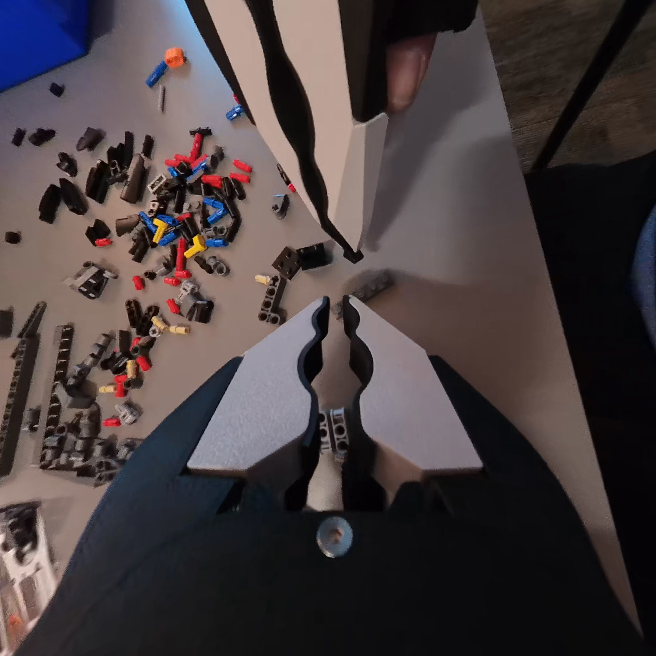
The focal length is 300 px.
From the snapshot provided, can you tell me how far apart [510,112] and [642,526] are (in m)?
1.19

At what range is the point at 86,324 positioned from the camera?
23.3 cm

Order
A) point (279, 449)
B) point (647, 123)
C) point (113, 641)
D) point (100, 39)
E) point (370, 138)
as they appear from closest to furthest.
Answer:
point (113, 641), point (279, 449), point (370, 138), point (100, 39), point (647, 123)

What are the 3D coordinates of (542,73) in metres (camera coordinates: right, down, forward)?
(0.669, -0.793, 0.908)

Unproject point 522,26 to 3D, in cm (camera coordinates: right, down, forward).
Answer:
(63.5, -98.0, 94.8)

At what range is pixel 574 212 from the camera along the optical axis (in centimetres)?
18.8

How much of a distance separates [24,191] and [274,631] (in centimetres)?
39.6

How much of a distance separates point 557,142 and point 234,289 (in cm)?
73.8

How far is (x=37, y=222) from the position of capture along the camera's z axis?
0.879 ft

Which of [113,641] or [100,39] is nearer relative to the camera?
[113,641]

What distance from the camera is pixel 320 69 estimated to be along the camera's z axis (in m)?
0.09

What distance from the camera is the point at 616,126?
32.37 inches

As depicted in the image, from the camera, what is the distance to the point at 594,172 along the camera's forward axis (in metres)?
0.20

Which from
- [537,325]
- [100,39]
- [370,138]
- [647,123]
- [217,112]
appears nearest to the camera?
[370,138]

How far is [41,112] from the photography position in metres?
0.29

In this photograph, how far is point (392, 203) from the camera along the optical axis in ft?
0.59

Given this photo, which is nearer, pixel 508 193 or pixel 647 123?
pixel 508 193

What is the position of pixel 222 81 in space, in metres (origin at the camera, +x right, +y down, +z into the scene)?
(-0.082, -0.192, 0.235)

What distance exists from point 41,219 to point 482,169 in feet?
1.11

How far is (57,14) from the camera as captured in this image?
0.25 metres

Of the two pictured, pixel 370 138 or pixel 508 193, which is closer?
pixel 370 138

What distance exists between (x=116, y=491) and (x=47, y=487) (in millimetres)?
235

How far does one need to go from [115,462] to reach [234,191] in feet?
0.65
